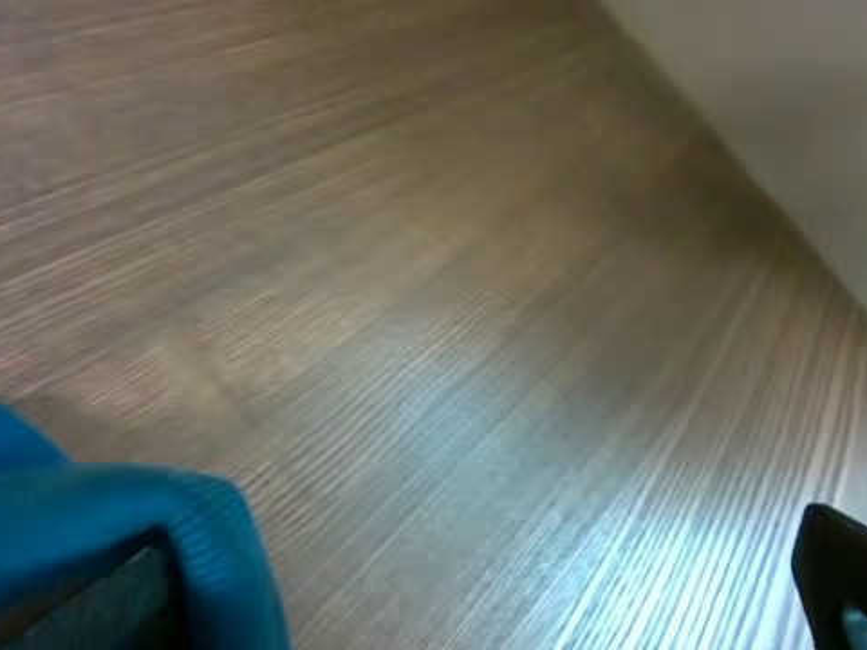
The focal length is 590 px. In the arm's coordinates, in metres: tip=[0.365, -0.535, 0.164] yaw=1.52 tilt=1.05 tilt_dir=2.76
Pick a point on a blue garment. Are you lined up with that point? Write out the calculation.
Blue garment: pixel (38, 511)
Going straight down, the gripper lands at: (293, 598)
Error right in the image: about -0.083 m
Error up in the image: about 0.018 m
Image right, in the arm's axes = (cos(yaw), sin(yaw)) = (cos(1.52), sin(1.52)) = (0.051, 0.999)
Image up, in the arm's axes = (-sin(yaw), cos(yaw)) = (-0.999, 0.051)
Move = error right * image right + error up * image up = -0.083 * (0.051, 0.999) + 0.018 * (-0.999, 0.051) = (-0.022, -0.082) m
Goal = tip + move = (0.365, -0.535) + (-0.022, -0.082) = (0.343, -0.617) m
Distance to move = sqrt((-0.022)^2 + (-0.082)^2) = 0.085 m
Lined up (within 0.02 m)? 0.085 >= 0.02, so no
